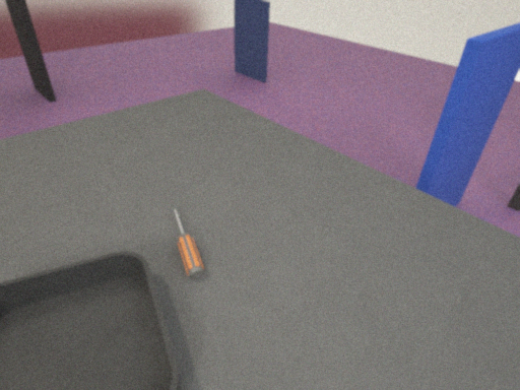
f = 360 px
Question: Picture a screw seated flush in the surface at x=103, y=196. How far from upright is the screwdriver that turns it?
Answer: 0°.

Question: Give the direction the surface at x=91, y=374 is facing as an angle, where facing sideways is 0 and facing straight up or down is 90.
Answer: 90°.

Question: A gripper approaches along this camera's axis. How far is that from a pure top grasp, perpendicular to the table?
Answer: 54°.

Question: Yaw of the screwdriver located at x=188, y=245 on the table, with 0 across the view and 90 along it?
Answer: 68°.

